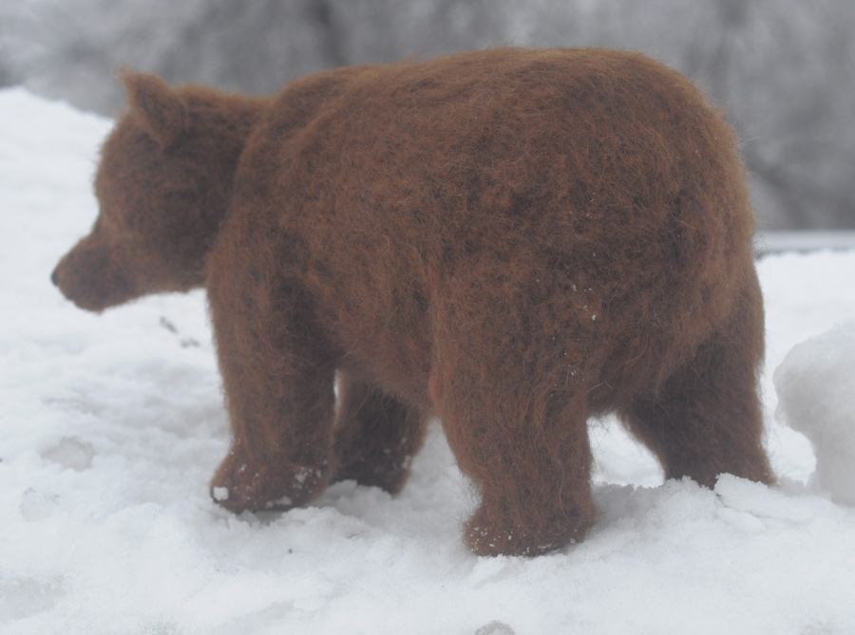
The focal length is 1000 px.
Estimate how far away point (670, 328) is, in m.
0.30
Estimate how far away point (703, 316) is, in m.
0.30
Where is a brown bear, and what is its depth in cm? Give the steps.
Position in the image: (446, 275)
Endpoints: (99, 224), (760, 321)
Size in pixels = √((760 - 99)² + (321 - 224)²) = 668 px
Real size ≈ 21.0 cm
Distance = focal length × real size / size in pixels = 1000 × 21.0 / 668 = 31.4 cm
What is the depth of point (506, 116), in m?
0.30
